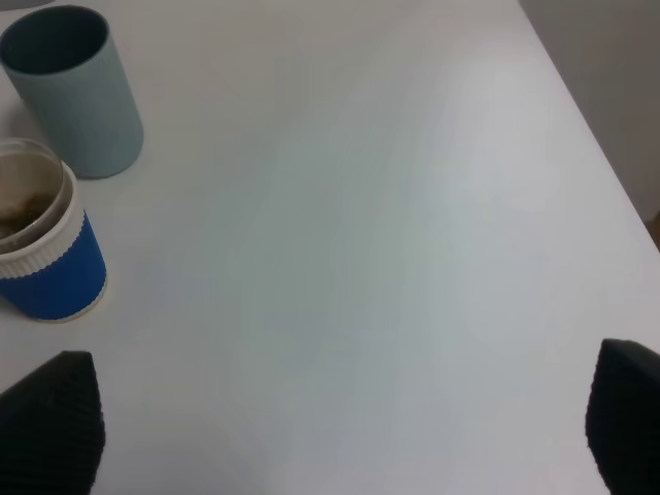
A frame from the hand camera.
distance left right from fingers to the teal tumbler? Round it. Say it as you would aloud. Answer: Left by six inches
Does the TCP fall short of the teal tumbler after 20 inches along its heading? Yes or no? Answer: No
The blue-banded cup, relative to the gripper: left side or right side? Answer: Left
